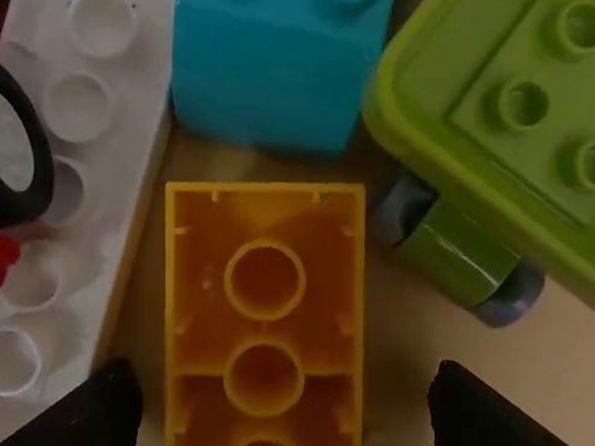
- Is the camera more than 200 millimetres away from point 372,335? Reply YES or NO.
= NO
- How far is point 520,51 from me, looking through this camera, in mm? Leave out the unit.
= 83
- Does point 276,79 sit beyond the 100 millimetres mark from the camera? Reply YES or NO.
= NO
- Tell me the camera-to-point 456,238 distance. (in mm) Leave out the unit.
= 85
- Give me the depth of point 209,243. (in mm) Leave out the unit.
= 80
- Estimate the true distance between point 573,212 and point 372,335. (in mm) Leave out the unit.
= 45
